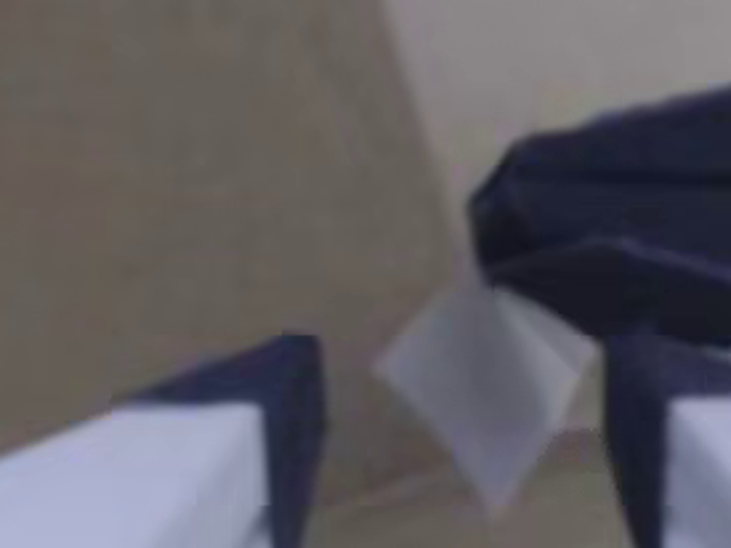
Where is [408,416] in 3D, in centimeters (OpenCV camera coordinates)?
(0.4, 1.4, 17.3)

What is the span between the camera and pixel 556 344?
0.168 m

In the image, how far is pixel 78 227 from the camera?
0.655 ft

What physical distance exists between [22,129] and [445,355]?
0.229 ft

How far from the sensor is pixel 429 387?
0.161 meters

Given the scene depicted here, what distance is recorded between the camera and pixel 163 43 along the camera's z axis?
194 mm

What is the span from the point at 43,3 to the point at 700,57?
0.104 meters

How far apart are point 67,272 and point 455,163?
51 millimetres

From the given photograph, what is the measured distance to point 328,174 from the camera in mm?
180

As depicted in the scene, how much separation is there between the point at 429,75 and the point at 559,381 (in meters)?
0.036

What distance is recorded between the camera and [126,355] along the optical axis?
19.5 cm

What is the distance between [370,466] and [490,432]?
17 mm

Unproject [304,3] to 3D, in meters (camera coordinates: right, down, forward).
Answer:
(-0.006, -0.029, 0.184)

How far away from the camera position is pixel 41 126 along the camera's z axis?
0.204 m

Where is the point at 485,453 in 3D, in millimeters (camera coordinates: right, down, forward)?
(11, 17, 163)

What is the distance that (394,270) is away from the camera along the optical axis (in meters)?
0.175

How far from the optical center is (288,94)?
18.4cm
